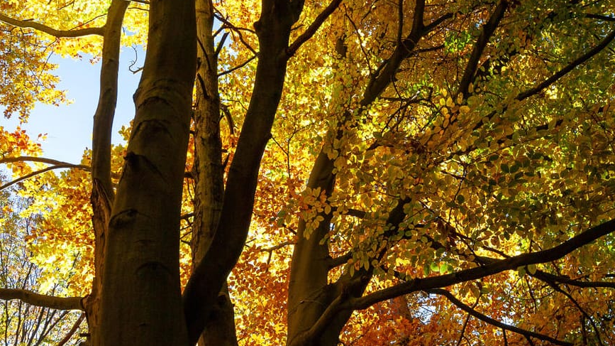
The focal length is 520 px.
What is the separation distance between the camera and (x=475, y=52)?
13.0 feet

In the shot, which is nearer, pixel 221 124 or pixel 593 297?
pixel 593 297

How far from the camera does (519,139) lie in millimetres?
2885

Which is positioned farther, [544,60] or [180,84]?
[544,60]

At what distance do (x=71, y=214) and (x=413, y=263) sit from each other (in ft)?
16.8

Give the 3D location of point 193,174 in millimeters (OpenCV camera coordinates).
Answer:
(-1047, 25, 4862)

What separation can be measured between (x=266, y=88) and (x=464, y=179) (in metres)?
1.28

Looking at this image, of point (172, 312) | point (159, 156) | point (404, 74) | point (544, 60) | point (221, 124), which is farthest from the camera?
point (221, 124)

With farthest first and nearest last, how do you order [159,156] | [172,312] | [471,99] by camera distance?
[471,99] > [159,156] > [172,312]

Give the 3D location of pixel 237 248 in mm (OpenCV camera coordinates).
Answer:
(-341, 374, 2554)

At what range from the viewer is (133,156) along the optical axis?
8.26 ft

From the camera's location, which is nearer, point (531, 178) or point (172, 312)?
point (172, 312)

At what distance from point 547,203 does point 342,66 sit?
8.87 feet

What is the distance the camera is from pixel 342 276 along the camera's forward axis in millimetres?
3774

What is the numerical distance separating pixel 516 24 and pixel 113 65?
3255 mm

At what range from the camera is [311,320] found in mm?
3926

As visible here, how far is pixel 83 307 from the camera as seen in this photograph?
3461 millimetres

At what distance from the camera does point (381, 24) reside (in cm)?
667

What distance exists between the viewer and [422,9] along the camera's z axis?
525cm

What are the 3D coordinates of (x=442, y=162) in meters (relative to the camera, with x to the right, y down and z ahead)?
(0.85, -0.06, 3.30)

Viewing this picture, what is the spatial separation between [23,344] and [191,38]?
1101 cm

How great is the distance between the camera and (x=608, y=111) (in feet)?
10.3

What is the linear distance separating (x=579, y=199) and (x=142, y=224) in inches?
92.2
